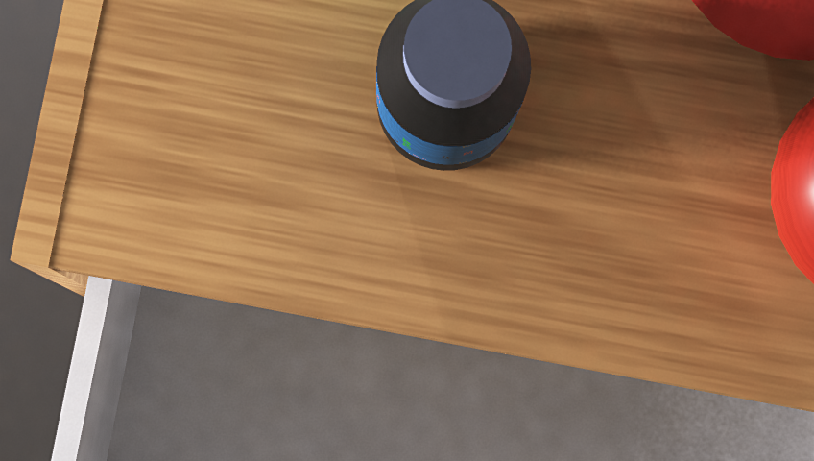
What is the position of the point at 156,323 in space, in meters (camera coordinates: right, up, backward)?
(-0.093, -0.035, -0.772)

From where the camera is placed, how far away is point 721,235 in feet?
2.18

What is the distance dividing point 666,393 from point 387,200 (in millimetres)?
165

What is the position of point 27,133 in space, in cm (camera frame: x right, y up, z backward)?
(-23.1, 5.9, -126.2)

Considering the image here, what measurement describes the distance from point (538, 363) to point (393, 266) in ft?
0.42

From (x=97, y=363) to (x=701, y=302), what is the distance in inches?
7.95

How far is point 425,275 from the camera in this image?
2.173ft

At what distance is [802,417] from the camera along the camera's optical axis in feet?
2.53

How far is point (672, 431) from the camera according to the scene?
771mm

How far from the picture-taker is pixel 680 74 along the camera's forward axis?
670mm

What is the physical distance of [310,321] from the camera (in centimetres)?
77.3

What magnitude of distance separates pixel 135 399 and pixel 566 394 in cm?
16.0

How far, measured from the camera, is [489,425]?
2.528ft

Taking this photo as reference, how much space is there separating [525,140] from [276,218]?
8.4cm

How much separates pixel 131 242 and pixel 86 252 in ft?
0.05

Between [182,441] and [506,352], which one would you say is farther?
[182,441]

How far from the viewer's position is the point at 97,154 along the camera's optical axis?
665 mm

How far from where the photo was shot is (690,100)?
66.9 cm

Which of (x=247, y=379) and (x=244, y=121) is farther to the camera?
(x=247, y=379)

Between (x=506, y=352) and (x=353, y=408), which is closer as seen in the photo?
(x=506, y=352)

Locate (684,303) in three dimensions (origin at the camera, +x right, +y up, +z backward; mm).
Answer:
(89, -23, -663)
